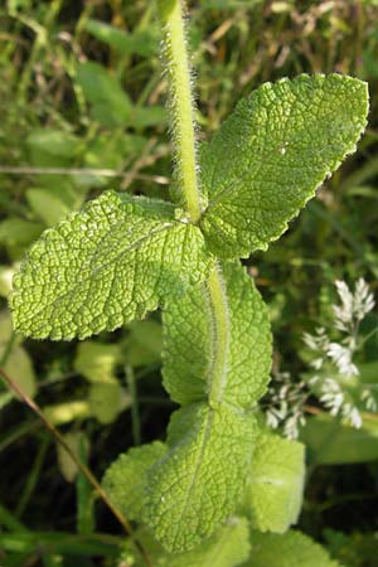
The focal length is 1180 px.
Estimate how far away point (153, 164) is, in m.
0.336
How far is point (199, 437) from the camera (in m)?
0.216
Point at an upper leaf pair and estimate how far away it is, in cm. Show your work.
Location: (173, 248)
Opposite edges: (17, 329), (367, 95)
Apparent size = √((367 - 17)² + (329 - 95)²) = 421 px
Actual size ≈ 6.6 cm
Depth = focal length × actual size / apparent size = 1180 × 6.6 / 421 = 18.5 cm
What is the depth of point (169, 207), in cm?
19.1
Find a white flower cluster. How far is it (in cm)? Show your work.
Location: (286, 405)
Opposite edges: (285, 372), (289, 437)
Apparent size = √((289 - 285)² + (437 - 372)²) = 65 px
Actual size ≈ 1.4 cm
Depth = focal length × actual size / apparent size = 1180 × 1.4 / 65 = 25.4 cm
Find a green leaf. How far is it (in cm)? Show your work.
Location: (105, 267)
Opposite edges: (14, 310), (195, 227)
Apparent size = √((195 - 14)² + (310 - 227)²) = 199 px
Actual size ≈ 3.1 cm
Depth = focal length × actual size / apparent size = 1180 × 3.1 / 199 = 18.4 cm
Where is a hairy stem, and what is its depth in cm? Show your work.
Location: (218, 335)
Opposite edges: (217, 265), (218, 405)
Apparent size = √((218 - 217)² + (405 - 265)²) = 140 px
Actual size ≈ 2.5 cm
Depth = focal length × actual size / apparent size = 1180 × 2.5 / 140 = 21.1 cm
